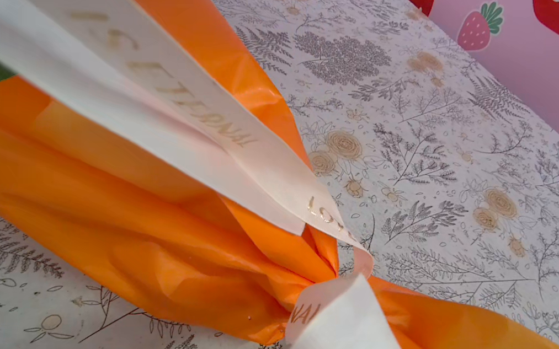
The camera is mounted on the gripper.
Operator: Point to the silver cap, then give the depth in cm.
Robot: Can't see any silver cap
Operator: Please identify which of the surface at (102, 289) and the surface at (53, 145) is nearest the camera.
Robot: The surface at (53, 145)
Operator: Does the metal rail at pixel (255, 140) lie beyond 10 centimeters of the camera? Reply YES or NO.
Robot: Not in the image
Operator: For this image, is the camera closer to the surface at (553, 326) or not, when compared with the floral-printed table at pixel (484, 124)? Reply YES or NO.
Robot: YES
